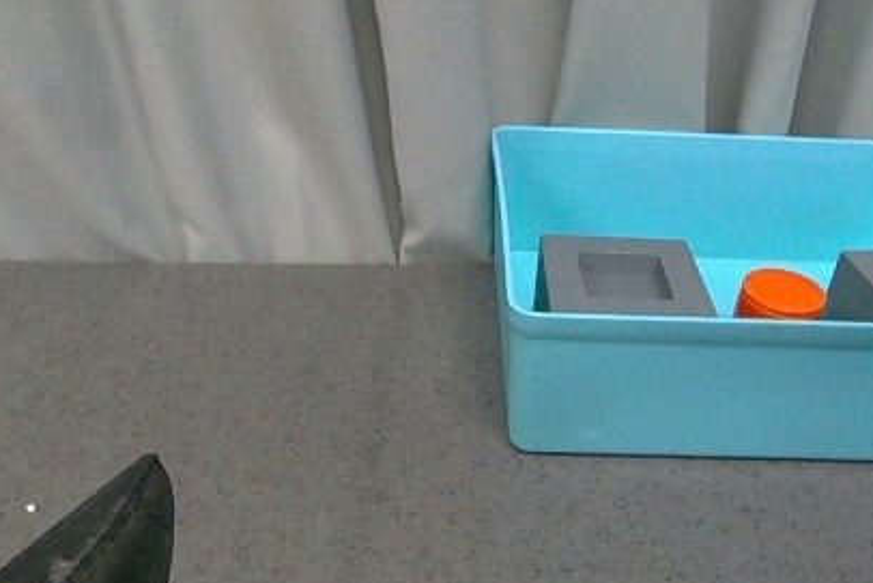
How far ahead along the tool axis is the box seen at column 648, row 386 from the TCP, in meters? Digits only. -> 0.290
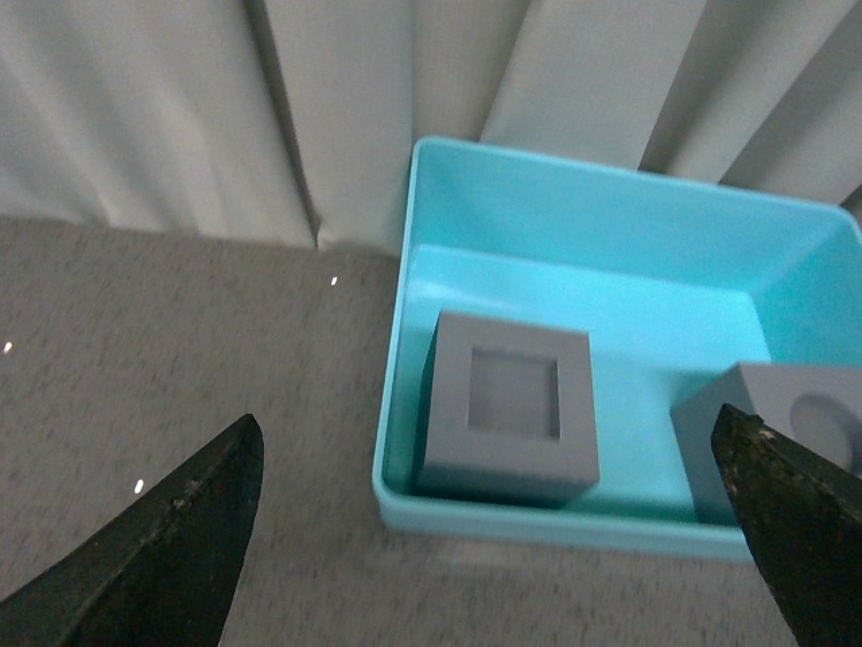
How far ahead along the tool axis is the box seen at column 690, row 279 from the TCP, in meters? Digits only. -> 0.334
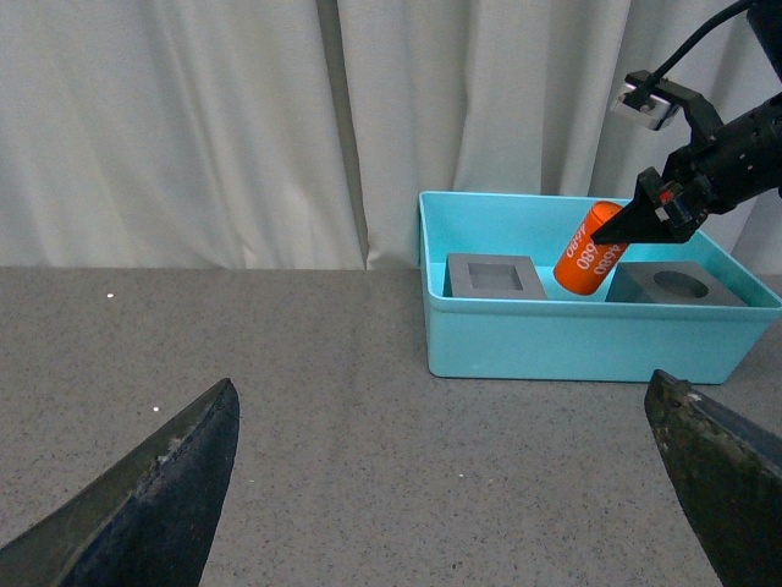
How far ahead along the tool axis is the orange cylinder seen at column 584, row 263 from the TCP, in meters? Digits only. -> 0.357
